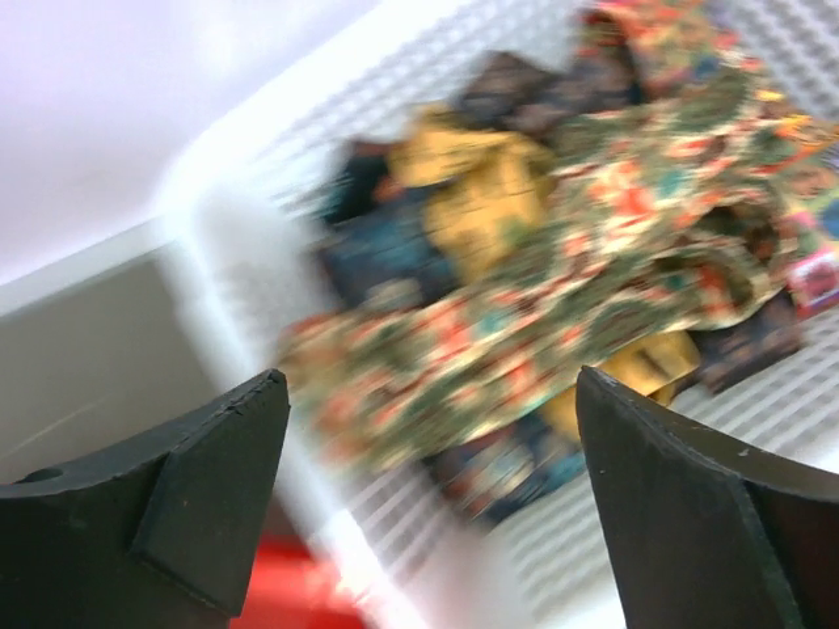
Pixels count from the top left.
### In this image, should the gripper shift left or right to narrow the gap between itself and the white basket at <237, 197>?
Left.

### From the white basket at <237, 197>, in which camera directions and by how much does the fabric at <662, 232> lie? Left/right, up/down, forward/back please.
7.9 inches to the right, 0.8 inches down, 0.6 inches back.

